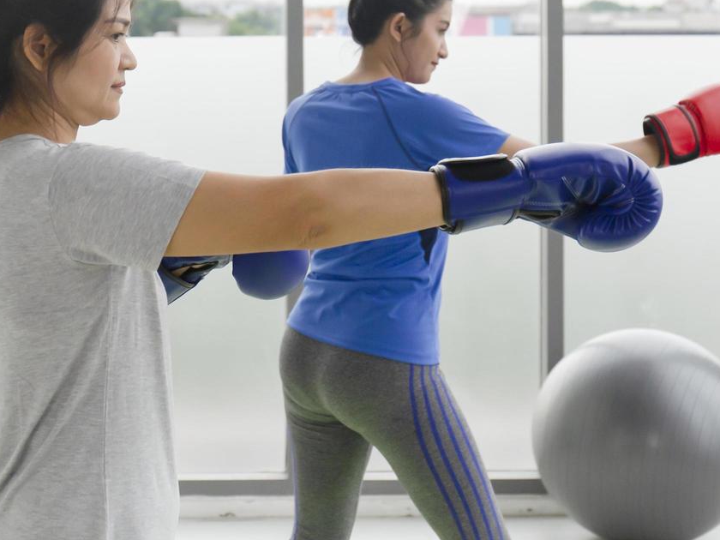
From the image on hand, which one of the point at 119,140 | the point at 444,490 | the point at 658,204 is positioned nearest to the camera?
the point at 658,204

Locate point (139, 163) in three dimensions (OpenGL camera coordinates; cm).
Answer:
(-19, 9, -111)

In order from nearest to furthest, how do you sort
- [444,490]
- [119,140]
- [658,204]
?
[658,204] < [444,490] < [119,140]

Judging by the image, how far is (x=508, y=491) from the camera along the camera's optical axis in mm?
3873

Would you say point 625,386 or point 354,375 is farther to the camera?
point 625,386

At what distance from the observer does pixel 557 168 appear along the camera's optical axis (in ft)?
4.40

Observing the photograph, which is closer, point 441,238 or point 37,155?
point 37,155

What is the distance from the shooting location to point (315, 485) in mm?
2118

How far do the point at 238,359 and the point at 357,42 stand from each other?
188 cm

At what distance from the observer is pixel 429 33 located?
220 centimetres

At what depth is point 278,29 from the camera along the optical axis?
387 centimetres

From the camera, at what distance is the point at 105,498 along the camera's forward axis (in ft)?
3.90

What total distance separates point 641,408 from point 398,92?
4.83ft

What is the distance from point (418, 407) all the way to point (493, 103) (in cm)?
205

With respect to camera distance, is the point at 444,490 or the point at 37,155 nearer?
the point at 37,155

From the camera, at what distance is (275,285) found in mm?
1611

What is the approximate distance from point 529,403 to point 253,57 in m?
1.33

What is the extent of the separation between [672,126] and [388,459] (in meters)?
0.70

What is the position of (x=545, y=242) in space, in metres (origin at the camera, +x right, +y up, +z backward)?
(0.55, 0.08, -3.87)

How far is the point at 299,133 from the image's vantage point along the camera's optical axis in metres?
2.13

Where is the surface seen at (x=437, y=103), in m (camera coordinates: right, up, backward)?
(0.12, 0.26, -2.05)

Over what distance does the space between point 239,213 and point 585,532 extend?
2766 mm

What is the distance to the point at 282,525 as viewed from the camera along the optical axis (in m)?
3.80
